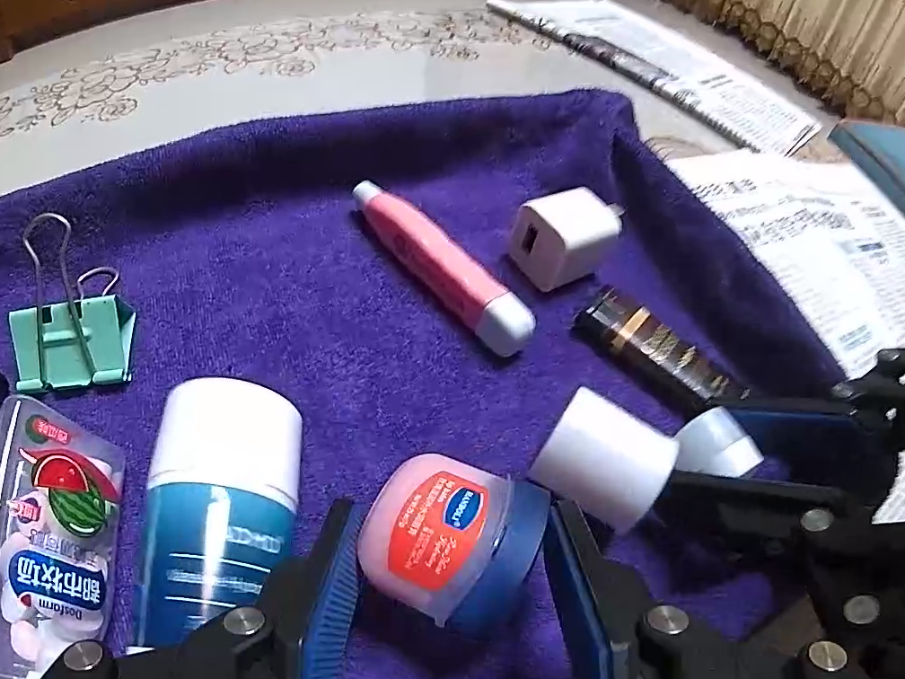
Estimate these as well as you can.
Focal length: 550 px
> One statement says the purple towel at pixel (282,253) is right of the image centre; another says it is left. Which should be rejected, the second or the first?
the first
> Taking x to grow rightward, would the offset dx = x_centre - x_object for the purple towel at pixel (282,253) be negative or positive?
positive
